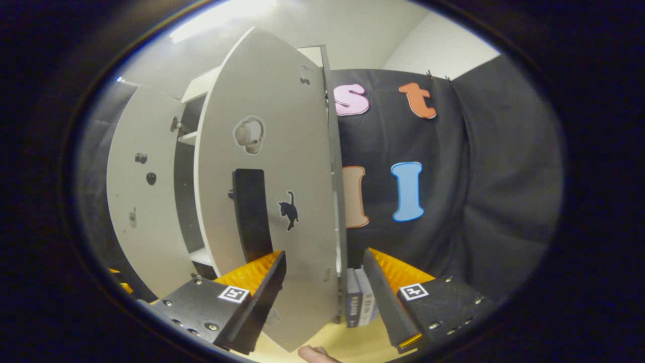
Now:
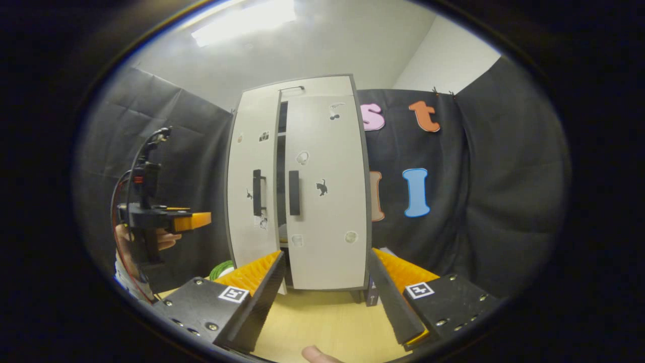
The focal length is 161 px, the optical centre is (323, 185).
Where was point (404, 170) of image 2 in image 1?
[394, 164]
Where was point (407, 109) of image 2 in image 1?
[397, 91]
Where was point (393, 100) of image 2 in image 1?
[380, 80]
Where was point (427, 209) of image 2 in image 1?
[420, 212]
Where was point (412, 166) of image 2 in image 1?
[404, 160]
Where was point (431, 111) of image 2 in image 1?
[426, 94]
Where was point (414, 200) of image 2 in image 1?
[405, 201]
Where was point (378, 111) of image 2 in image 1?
[361, 92]
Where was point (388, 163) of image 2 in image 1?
[373, 155]
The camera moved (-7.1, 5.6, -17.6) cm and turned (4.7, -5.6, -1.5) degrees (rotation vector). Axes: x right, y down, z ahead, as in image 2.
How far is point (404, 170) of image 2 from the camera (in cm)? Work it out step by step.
In image 1: (394, 164)
Lens distortion: too large to triangulate
Estimated depth ≈ 83.0 cm
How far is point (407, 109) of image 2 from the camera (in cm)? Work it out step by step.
In image 1: (397, 91)
Lens distortion: too large to triangulate
Estimated depth ≈ 84.7 cm
